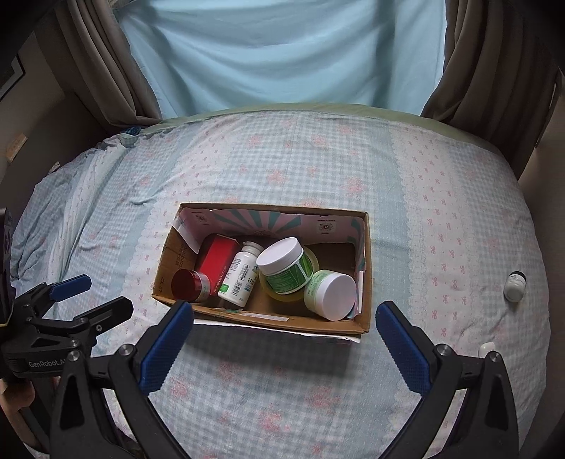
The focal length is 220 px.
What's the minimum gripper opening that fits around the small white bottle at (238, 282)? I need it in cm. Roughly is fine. 5 centimetres.
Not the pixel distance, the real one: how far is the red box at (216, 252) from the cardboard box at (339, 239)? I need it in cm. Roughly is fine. 21 centimetres.
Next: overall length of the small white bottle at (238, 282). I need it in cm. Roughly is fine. 11 centimetres.
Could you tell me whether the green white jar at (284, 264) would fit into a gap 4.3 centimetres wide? Nope.
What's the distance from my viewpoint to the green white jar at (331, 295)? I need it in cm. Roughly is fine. 27 centimetres.
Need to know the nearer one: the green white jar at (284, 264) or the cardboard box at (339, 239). The green white jar.
